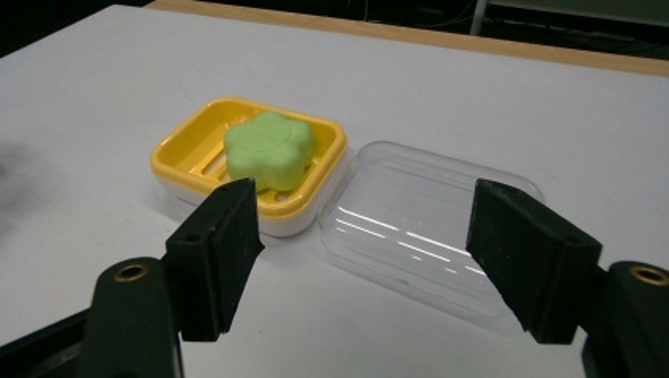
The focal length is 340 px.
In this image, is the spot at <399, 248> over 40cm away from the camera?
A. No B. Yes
A
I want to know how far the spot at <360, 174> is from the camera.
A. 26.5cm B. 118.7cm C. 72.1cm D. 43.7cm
A
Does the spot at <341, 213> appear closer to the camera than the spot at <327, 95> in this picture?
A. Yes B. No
A
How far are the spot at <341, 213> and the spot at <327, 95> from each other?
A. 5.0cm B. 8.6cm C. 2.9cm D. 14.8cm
D
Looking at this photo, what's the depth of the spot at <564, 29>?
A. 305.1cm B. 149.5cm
B
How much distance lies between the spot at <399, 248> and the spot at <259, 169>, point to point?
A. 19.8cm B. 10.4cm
B
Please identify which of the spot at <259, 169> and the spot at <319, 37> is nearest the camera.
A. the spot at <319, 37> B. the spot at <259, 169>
B
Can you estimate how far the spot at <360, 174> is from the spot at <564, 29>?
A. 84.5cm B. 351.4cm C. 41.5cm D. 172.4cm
D
